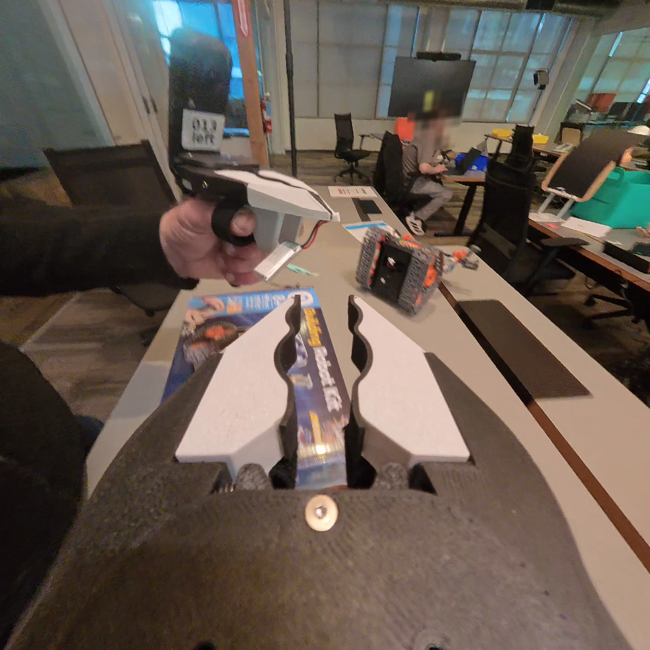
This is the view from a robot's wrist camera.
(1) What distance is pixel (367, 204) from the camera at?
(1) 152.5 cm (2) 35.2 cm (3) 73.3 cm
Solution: 1
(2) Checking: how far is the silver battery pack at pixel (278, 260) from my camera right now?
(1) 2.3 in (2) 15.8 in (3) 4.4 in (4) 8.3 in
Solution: 4
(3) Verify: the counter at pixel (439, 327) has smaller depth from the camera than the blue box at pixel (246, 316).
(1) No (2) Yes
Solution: 1
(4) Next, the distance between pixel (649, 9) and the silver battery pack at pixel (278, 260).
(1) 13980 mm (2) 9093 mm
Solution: 2
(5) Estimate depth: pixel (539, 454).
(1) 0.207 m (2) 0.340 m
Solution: 2
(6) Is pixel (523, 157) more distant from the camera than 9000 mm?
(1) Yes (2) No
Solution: 2
